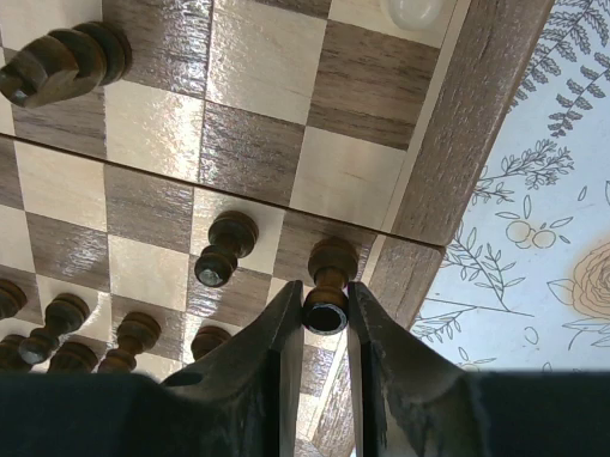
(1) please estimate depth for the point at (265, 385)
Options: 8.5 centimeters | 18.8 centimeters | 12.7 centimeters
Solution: 8.5 centimeters
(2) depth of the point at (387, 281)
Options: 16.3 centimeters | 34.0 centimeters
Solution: 16.3 centimeters
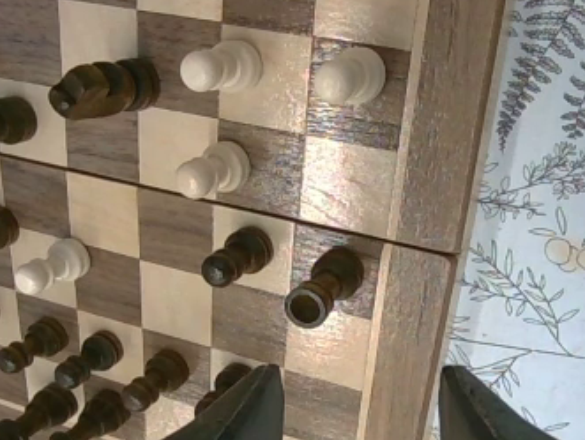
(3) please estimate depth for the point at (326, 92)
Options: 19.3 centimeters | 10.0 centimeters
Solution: 19.3 centimeters
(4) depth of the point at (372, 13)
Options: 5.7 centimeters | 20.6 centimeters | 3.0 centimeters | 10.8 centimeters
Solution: 20.6 centimeters
